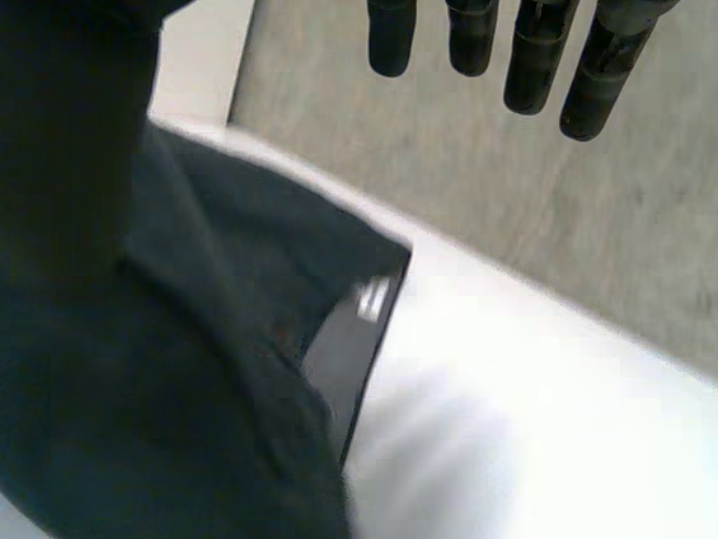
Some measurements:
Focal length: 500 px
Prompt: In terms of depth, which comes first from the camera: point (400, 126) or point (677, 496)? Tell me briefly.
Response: Of point (400, 126) and point (677, 496), the shallower in depth is point (677, 496).

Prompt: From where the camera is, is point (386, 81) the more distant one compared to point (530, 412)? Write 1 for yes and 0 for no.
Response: 1

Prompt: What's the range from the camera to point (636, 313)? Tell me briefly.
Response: In this image, the depth of point (636, 313) is roughly 57.0 cm.

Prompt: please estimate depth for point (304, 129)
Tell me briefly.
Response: The z-distance from the camera to point (304, 129) is 81.8 cm.

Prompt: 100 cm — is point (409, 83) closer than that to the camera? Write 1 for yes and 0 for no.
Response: 1

